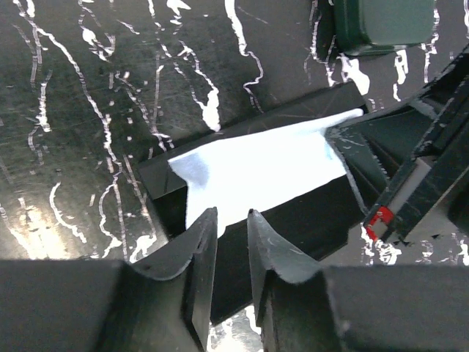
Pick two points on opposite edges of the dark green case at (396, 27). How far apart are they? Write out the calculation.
Actual size: about 7.3 cm
Opposite edges: (335, 27), (432, 27)
Size in the image = 432 - 335 = 97 px
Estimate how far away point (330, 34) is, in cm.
22.1
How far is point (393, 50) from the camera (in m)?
0.23
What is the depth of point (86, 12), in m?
0.16
